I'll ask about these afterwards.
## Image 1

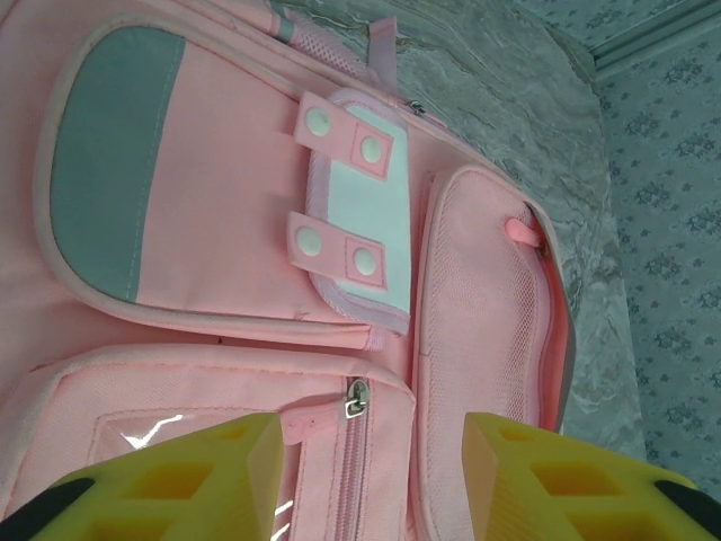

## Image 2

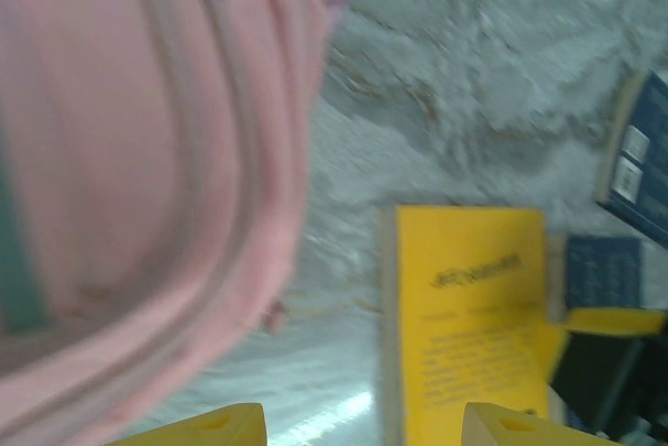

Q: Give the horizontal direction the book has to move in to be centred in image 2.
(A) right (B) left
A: B
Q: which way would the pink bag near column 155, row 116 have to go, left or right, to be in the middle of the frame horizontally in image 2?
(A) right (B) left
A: A
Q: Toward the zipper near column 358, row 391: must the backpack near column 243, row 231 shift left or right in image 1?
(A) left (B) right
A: B
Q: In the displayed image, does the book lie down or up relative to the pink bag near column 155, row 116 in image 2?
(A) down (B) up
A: A
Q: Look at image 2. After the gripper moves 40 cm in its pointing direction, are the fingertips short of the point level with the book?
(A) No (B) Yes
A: A
